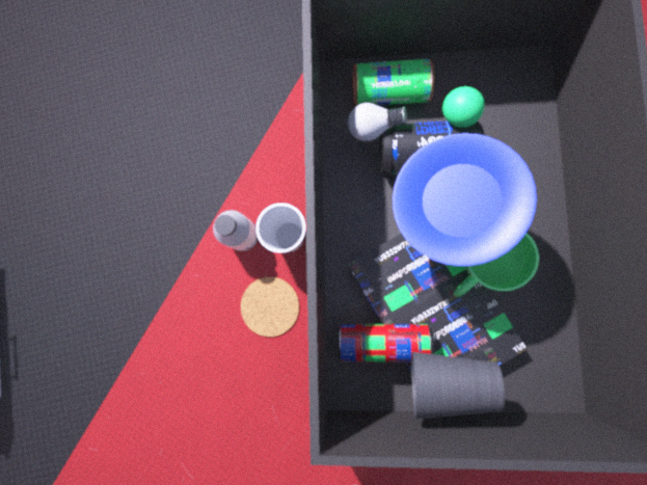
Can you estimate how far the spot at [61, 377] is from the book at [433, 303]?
143.6 cm
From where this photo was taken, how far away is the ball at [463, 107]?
67.7 cm
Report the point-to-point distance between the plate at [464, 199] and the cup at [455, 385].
23.4 cm
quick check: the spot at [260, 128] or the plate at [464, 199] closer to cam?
the plate at [464, 199]
